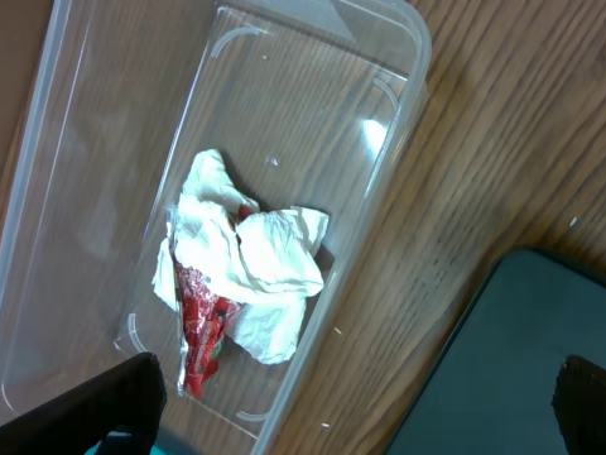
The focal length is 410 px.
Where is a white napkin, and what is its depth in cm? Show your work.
Pixel: (261, 272)
Endpoints: (178, 221), (307, 296)
Apparent size = sqrt((307 - 178)**2 + (296 - 221)**2) = 149 px
True size ~ 9.8 cm
Distance from the camera = focal length * true size / apparent size = 410 * 9.8 / 149 = 27.0 cm
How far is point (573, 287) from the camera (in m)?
0.240
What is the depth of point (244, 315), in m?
0.297
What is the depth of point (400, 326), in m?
0.277
